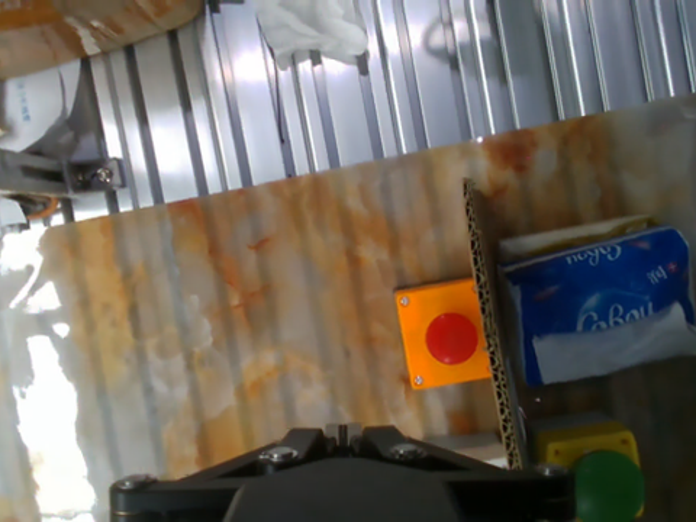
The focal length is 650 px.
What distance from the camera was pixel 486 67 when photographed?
578mm

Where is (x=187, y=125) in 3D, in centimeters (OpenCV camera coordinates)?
(-14.2, -12.0, 58.2)

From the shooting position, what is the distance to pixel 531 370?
0.518 metres

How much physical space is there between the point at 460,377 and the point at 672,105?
30.5cm

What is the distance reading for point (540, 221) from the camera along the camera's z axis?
1.898ft

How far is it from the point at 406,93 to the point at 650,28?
222 millimetres

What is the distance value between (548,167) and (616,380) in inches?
7.84

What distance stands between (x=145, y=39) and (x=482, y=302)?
42.6cm

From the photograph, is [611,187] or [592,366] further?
[611,187]

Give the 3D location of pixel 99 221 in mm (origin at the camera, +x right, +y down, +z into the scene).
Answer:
(-220, -35, 585)

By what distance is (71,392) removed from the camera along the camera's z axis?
23.26 inches

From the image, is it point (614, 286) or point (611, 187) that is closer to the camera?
point (614, 286)

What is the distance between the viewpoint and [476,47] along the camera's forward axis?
57.7 cm

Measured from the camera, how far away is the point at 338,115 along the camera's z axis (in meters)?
0.580

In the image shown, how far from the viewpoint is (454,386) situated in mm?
587

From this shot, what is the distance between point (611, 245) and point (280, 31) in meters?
0.327

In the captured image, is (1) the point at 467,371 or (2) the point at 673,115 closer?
(1) the point at 467,371

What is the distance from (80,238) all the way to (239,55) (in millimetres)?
215

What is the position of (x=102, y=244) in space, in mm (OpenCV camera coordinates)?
(-218, -15, 586)

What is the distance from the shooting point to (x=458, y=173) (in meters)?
0.578

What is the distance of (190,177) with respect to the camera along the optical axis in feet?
1.915
